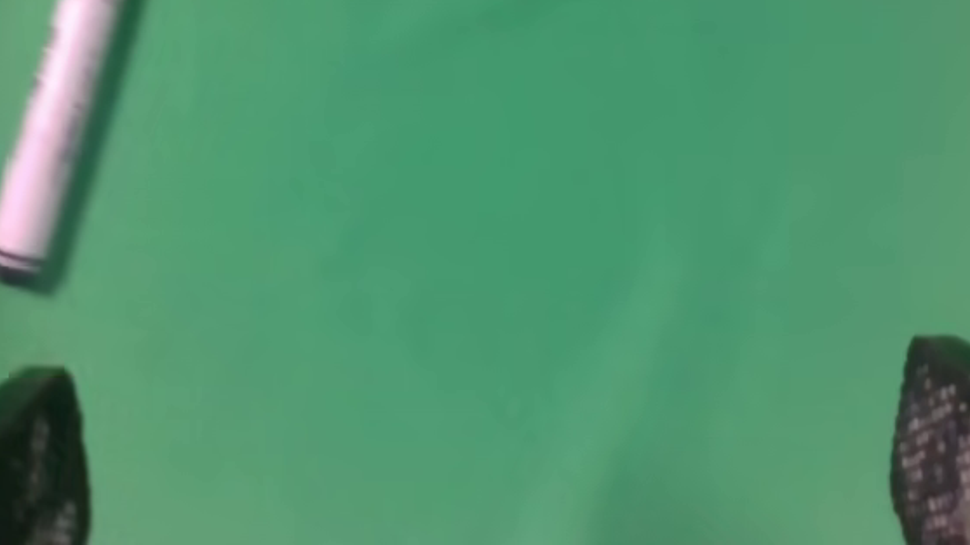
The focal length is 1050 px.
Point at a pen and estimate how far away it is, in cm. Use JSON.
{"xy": [75, 40], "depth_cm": 29.9}
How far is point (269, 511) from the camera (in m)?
0.297
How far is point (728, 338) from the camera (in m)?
0.309
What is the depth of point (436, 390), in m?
0.303
